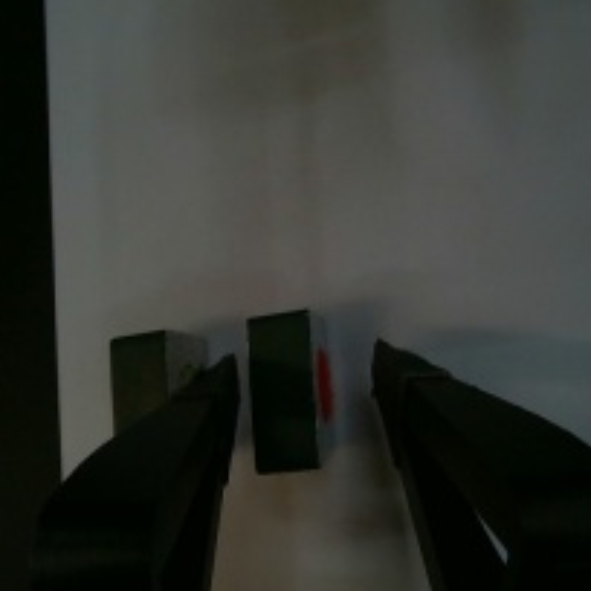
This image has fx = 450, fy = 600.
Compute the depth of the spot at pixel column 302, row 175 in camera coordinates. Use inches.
6.8

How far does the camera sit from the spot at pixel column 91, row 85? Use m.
0.194

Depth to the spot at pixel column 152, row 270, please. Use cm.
18.1

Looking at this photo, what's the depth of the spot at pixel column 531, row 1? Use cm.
16.2

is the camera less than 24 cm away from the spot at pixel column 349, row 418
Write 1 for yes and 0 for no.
1

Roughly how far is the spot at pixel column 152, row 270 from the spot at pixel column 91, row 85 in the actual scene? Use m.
0.068

